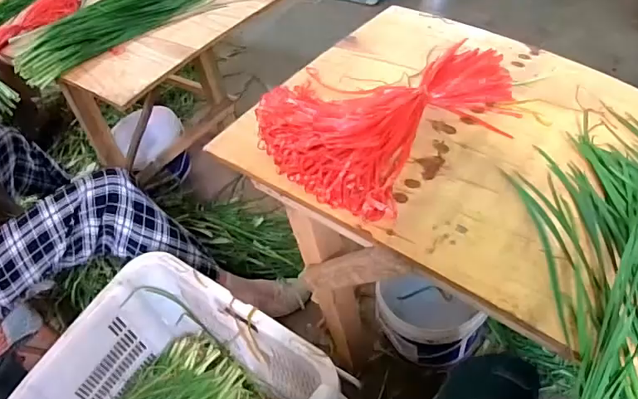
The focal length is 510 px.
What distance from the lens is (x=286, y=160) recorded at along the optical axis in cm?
56.8

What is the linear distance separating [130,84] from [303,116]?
44.6 cm

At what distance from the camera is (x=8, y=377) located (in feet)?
4.101

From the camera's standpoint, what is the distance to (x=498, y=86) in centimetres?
67.1

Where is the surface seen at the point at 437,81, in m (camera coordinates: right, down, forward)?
(0.156, -0.161, 0.663)

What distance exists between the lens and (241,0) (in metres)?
1.035

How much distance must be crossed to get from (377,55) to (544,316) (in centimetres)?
50.2

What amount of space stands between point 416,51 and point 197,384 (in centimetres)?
75.8

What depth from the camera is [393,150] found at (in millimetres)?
598

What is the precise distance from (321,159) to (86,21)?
2.451ft

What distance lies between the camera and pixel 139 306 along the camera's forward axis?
3.084ft

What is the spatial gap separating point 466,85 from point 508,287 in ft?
1.022

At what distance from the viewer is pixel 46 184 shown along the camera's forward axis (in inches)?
54.71

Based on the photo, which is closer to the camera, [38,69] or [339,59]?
[339,59]

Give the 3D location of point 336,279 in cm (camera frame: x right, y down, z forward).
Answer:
(2.4, 11.0, 70.1)

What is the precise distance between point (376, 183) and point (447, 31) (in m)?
0.412

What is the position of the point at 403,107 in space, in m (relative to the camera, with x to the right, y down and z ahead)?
(0.103, -0.115, 0.616)

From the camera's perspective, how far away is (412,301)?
117.5 cm

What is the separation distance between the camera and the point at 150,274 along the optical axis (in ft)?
3.033
